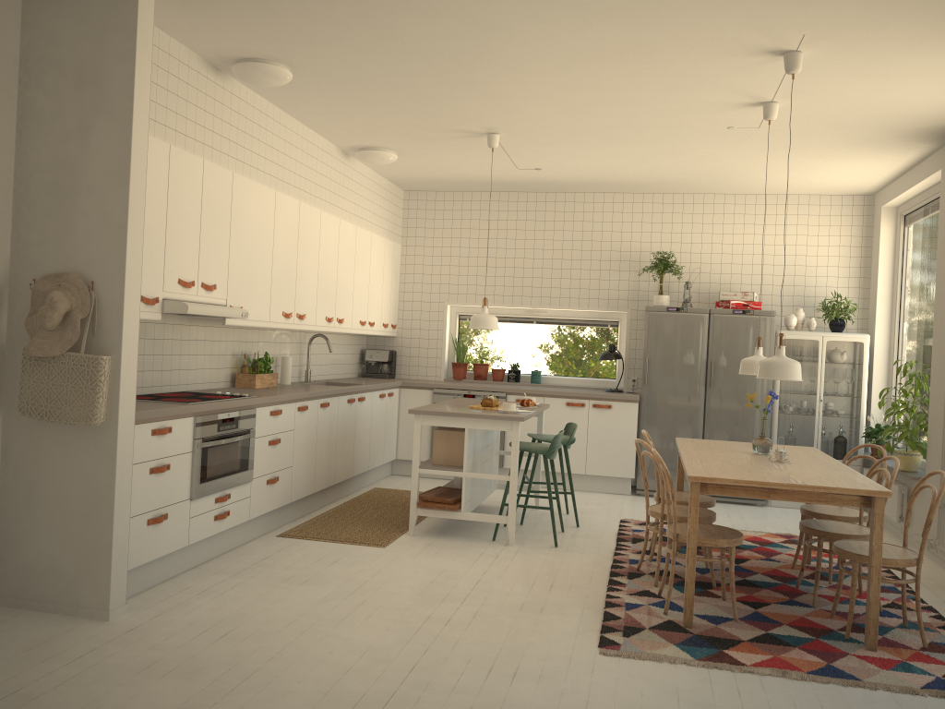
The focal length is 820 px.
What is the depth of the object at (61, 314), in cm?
367.7
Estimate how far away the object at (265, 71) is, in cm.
483.7
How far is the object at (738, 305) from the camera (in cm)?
760.4
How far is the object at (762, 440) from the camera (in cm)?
487.1
